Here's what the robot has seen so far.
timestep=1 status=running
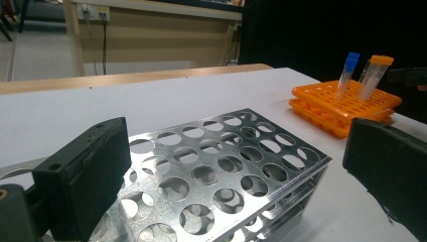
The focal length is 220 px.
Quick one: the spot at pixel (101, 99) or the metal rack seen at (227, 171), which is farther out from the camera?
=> spot at pixel (101, 99)
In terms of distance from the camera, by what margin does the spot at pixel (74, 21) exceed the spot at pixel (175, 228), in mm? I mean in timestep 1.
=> 1186
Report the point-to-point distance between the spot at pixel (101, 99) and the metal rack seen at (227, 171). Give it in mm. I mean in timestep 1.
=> 288
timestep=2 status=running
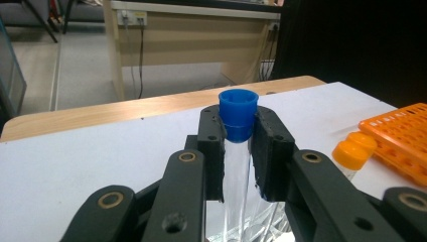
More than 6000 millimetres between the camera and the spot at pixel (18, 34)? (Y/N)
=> N
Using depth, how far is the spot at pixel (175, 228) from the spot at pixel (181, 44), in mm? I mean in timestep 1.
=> 1778
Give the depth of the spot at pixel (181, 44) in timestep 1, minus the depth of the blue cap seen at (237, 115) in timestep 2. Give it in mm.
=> 1641
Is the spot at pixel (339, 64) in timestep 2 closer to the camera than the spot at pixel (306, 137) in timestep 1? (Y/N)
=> N
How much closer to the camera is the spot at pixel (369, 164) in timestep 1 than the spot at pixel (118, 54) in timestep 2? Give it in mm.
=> 1340
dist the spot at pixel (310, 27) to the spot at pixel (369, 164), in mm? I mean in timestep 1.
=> 1413
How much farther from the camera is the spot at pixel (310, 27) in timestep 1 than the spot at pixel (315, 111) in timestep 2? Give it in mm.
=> 792
